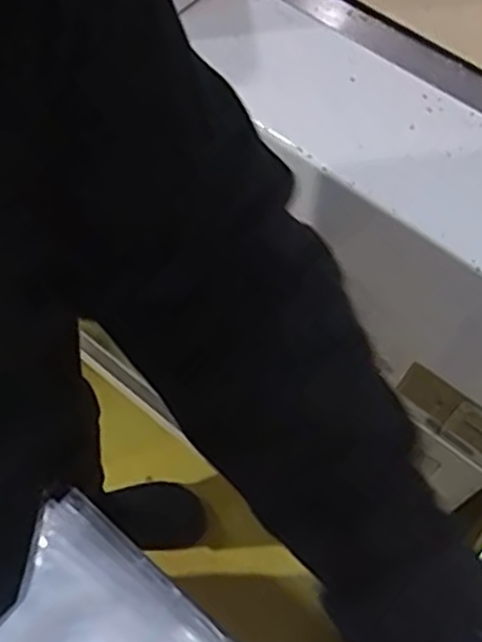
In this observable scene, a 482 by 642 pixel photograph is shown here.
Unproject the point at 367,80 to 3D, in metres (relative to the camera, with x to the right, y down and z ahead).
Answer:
(0.098, -0.188, 0.574)

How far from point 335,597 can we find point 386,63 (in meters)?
0.402

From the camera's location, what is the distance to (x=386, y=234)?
55.0 centimetres

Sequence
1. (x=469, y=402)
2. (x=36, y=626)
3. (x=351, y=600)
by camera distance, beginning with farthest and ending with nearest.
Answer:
(x=469, y=402)
(x=36, y=626)
(x=351, y=600)

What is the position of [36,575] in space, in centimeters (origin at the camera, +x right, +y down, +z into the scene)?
(-12.2, 15.1, 44.7)

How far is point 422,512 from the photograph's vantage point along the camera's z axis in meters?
0.343

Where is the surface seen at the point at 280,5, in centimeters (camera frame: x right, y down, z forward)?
(3.3, -26.4, 61.0)

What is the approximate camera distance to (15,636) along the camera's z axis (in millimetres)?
435

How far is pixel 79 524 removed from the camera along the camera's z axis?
0.458m

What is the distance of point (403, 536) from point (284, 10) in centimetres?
44.5

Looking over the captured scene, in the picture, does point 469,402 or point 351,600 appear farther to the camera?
point 469,402

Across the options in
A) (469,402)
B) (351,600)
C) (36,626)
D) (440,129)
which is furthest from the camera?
(469,402)

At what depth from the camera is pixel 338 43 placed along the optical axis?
59.5 cm

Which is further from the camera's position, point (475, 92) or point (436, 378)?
point (436, 378)

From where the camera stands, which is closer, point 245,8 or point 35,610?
point 35,610

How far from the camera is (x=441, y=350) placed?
23.59 inches

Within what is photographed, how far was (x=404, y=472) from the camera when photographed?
351 mm

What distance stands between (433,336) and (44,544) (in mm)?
328

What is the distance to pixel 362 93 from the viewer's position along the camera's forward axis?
57.2 cm

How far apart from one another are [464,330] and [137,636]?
31.0 cm

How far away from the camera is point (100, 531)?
1.499 feet

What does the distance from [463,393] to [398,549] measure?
29.6 cm

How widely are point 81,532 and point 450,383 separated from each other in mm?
324
